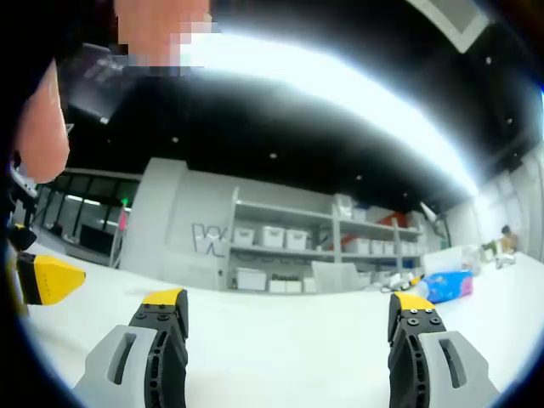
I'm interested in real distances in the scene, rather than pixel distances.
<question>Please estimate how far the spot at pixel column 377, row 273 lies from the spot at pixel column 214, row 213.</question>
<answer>About 311 centimeters.</answer>
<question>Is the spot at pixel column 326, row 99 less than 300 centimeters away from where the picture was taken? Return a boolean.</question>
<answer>True</answer>
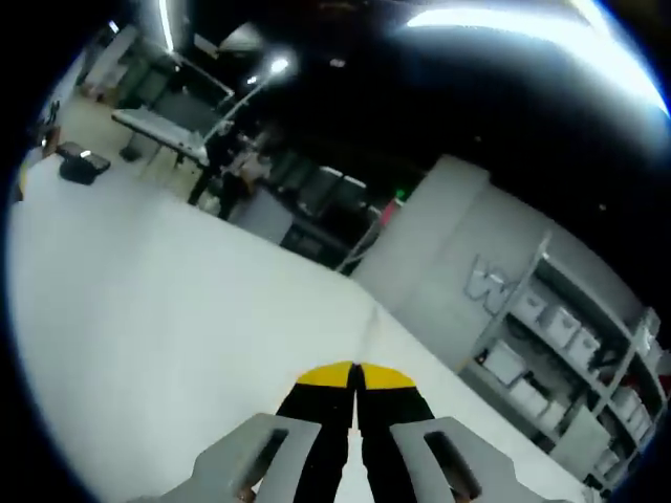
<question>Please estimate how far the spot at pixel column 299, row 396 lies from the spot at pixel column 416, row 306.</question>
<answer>About 265 centimeters.</answer>
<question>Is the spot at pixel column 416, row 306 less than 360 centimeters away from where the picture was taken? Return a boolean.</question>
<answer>True</answer>
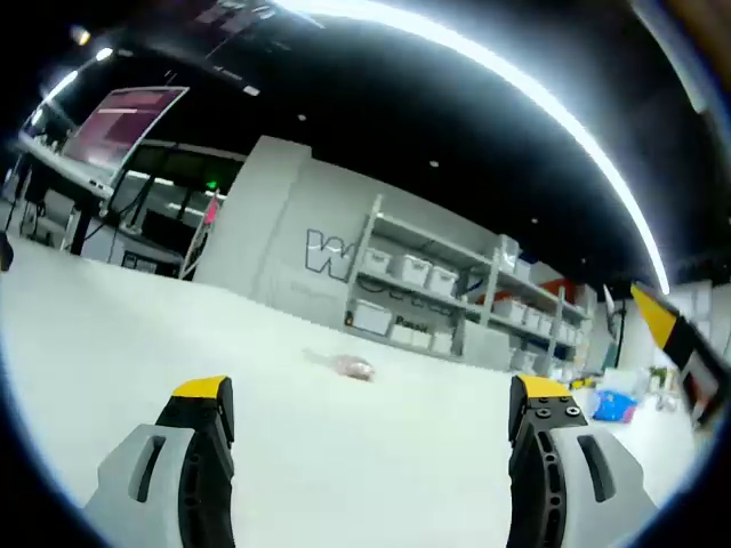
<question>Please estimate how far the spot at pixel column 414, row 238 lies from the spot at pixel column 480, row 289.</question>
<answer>About 127 centimeters.</answer>
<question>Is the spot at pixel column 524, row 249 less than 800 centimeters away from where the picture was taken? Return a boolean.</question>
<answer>True</answer>
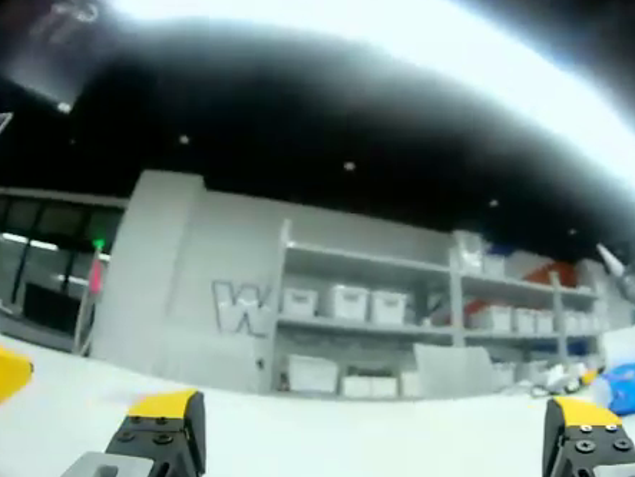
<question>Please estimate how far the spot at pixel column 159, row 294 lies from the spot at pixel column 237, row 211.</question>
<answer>About 118 centimeters.</answer>
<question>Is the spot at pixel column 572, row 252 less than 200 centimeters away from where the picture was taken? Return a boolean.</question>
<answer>False</answer>
